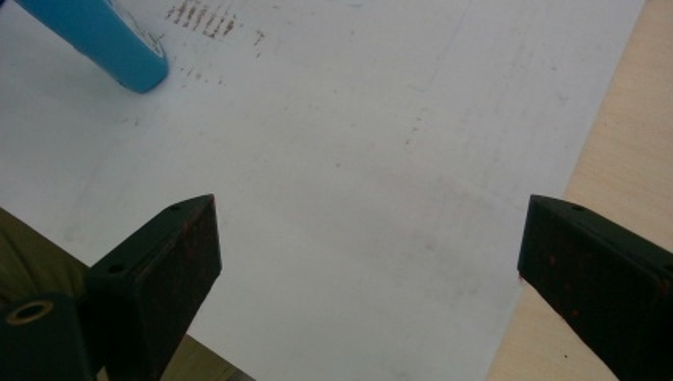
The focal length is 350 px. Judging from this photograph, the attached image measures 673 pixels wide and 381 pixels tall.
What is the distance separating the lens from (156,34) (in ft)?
1.218

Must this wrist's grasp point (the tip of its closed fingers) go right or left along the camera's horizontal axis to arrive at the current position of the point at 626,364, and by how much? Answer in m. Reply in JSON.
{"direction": "right", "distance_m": 0.046}

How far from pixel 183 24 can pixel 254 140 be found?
6.55 inches

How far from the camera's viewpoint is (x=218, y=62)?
350 mm

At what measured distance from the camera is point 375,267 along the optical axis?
0.277 m

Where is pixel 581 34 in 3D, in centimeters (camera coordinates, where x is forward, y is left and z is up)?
(30.5, -22.0, 14.0)

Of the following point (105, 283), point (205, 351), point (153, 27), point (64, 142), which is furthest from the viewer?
point (153, 27)

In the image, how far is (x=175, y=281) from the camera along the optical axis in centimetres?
7.2

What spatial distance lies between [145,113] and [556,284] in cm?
37.4

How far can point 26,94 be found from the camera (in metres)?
0.373

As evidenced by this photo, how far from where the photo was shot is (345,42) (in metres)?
0.337

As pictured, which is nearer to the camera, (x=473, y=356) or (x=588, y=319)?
(x=588, y=319)

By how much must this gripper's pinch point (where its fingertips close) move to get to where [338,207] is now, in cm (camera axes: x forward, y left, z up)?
(18.2, 0.6, -0.8)

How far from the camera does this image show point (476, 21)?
32.3 cm

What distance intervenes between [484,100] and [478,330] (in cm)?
19.1

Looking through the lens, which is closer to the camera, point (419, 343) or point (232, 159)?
point (419, 343)

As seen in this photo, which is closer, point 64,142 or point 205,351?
point 205,351

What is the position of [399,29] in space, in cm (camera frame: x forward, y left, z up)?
(33.2, -6.1, 15.6)

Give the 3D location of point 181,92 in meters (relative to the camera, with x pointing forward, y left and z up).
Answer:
(0.346, 0.155, 0.099)

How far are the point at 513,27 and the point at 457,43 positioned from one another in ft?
0.171

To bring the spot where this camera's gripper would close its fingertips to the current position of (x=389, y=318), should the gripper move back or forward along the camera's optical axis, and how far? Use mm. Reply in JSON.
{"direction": "forward", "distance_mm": 153}

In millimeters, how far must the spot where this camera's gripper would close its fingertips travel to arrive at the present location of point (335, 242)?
178

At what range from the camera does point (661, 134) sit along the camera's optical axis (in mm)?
275

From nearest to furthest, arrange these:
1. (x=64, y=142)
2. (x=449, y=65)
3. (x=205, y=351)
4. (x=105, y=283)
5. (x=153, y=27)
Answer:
(x=105, y=283)
(x=205, y=351)
(x=449, y=65)
(x=64, y=142)
(x=153, y=27)

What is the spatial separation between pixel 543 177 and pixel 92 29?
38.8cm

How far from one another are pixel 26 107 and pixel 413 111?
407 mm

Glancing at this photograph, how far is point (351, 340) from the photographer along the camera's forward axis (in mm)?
265
